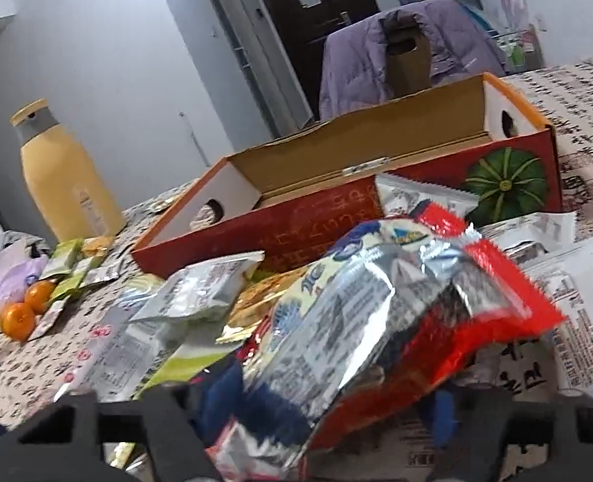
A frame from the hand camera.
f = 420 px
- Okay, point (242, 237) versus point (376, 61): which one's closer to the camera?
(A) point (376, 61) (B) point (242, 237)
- B
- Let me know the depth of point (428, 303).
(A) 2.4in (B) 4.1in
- B
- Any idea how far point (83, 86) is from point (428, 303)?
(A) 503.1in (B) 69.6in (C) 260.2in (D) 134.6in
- D
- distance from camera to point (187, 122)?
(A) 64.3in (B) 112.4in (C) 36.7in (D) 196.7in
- B
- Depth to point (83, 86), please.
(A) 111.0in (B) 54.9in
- A
